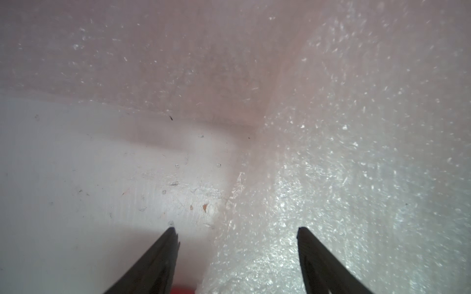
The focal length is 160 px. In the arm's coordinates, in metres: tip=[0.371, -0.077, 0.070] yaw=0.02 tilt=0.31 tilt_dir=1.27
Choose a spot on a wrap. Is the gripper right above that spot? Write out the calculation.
Wrap: pixel (344, 178)
Spot straight below the gripper: (229, 192)
Error right in the picture: about 0.108 m
Error up in the picture: about 0.010 m
Picture right, in the arm's axes = (cos(yaw), sin(yaw)) = (cos(0.02), sin(0.02)) = (1.000, 0.020)
Picture up, in the arm's axes = (-sin(yaw), cos(yaw)) = (-0.020, 1.000)
Move = error right * picture right + error up * picture up = 0.108 * (1.000, 0.020) + 0.010 * (-0.020, 1.000) = (0.108, 0.012) m
Goal = tip + move = (0.371, -0.077) + (0.108, 0.012) = (0.479, -0.065) m
Length of the move = sqrt(0.108^2 + 0.012^2) = 0.109 m
Lined up (within 0.02 m)? 0.109 >= 0.02, so no
